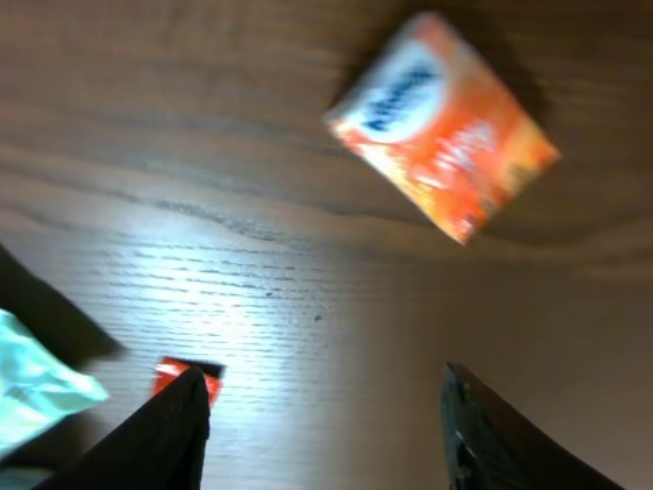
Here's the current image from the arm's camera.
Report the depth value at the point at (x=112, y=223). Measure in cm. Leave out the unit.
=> 19.4
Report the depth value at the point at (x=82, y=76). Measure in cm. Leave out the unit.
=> 17.0
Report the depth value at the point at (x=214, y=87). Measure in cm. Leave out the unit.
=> 17.6
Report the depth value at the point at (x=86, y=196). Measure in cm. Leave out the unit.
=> 18.9
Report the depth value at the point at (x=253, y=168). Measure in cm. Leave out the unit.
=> 19.0
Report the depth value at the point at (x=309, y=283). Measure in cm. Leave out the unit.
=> 21.5
